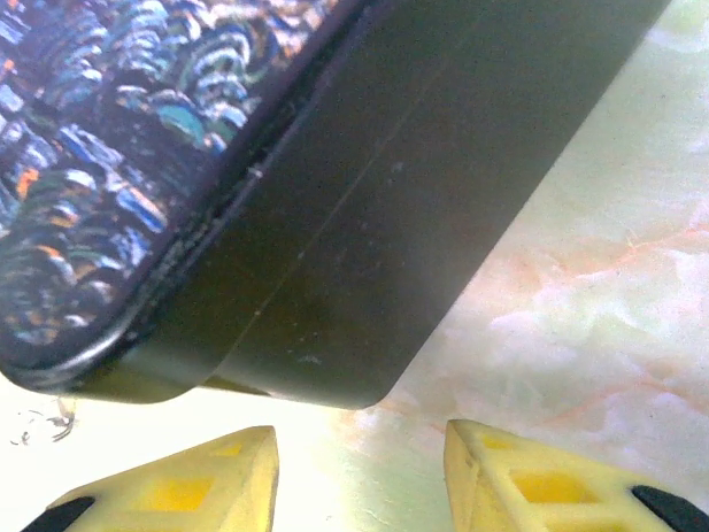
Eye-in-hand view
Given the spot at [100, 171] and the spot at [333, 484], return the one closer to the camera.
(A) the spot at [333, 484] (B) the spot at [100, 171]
B
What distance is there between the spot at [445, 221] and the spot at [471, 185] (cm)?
0.9 centimeters
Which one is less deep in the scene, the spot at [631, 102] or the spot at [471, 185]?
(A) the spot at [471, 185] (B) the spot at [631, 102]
A
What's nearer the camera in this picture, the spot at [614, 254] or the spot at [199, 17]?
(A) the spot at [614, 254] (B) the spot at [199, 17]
B
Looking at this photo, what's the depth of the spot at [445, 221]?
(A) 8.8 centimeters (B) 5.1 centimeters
A
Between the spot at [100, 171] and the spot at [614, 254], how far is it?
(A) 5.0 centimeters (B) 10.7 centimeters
B
